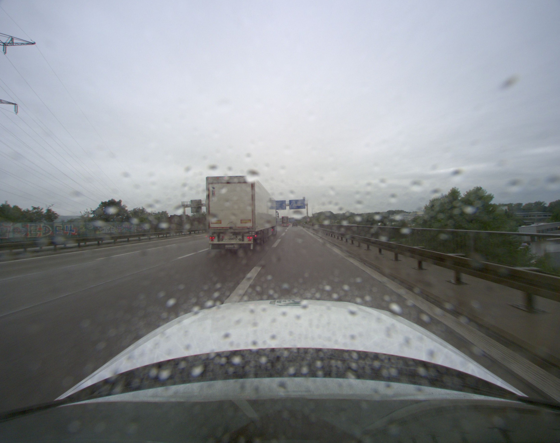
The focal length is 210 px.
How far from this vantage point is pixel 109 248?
47.2ft

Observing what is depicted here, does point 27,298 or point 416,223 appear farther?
point 416,223

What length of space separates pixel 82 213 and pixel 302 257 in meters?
53.1

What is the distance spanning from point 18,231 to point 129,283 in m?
35.2

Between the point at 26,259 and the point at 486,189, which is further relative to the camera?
the point at 486,189

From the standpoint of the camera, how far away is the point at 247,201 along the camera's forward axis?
9931 millimetres

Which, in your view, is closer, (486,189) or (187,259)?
(187,259)

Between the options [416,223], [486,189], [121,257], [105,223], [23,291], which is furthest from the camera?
[105,223]

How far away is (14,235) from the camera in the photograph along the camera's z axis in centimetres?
2541

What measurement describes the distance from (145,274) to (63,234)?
37247mm

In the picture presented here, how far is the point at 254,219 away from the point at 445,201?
31.8 metres

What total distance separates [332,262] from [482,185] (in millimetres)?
31424

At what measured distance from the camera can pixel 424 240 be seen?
277 inches

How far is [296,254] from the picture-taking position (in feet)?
32.3

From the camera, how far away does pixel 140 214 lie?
6090cm

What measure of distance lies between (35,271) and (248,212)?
25.6 feet

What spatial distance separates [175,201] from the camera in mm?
9650

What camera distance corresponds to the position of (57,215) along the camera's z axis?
1438 inches

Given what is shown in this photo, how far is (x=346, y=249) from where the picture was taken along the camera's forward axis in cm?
1065

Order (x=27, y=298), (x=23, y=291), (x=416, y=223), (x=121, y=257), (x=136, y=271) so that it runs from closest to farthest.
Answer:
(x=27, y=298)
(x=23, y=291)
(x=136, y=271)
(x=121, y=257)
(x=416, y=223)

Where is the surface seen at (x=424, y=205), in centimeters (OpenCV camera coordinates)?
(2334, -239, 3470)

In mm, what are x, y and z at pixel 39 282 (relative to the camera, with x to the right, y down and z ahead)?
(-6792, 1707, 5832)

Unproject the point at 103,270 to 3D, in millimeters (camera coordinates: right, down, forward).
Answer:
(-6090, 1689, 7087)
